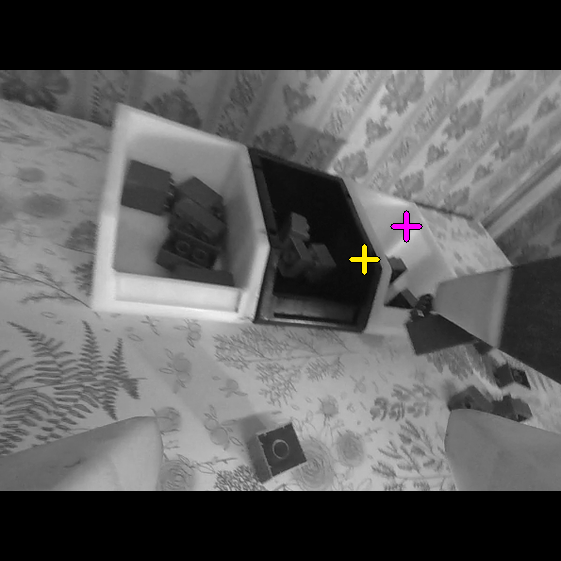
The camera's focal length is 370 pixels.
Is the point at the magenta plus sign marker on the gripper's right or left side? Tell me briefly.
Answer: Looks like right.
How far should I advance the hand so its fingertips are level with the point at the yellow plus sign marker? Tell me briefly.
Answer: Around 27.6 centimeters forward.
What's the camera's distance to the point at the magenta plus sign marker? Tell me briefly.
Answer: Its depth is about 48.5 centimeters.
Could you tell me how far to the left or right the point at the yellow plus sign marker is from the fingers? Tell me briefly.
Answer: Probably 6.5 centimeters right.
